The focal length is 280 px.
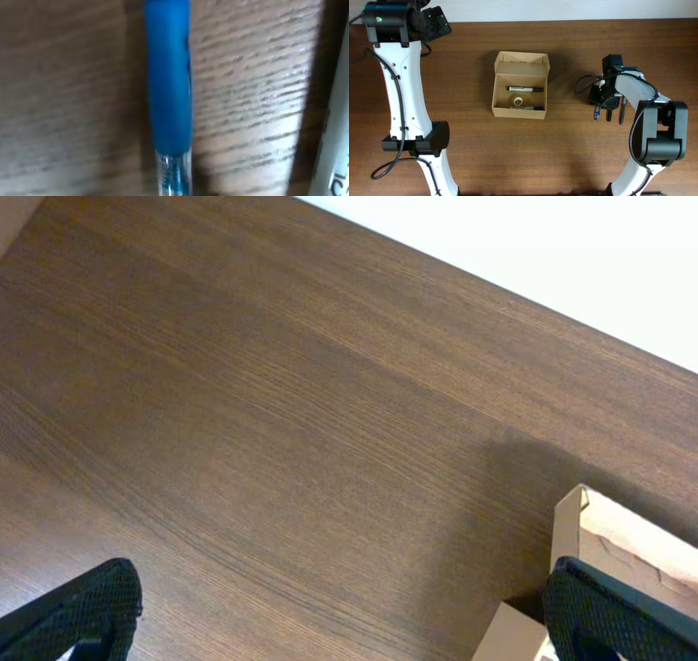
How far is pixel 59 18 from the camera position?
0.246 feet

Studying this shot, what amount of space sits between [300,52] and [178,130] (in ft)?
0.132

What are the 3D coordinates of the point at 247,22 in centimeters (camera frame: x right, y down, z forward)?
(1.9, -2.0, 7.7)

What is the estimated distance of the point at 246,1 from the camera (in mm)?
75

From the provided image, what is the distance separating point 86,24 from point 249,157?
64 mm

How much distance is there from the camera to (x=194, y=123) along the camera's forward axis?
0.088 meters

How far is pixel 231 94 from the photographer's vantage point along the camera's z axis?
0.085m

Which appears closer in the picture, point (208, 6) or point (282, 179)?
point (208, 6)

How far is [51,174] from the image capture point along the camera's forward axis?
0.095 metres

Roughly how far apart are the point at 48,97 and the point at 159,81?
0.037 meters

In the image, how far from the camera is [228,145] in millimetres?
91

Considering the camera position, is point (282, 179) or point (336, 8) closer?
point (336, 8)

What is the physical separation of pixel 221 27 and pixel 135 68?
2.6cm

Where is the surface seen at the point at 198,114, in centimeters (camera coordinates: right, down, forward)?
(0.7, 0.5, 8.7)

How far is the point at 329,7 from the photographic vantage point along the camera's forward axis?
7.6 cm

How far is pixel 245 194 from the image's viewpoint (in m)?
0.099

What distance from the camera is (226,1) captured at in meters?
0.075

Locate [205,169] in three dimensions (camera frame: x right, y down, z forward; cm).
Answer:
(1.0, 2.4, 9.5)
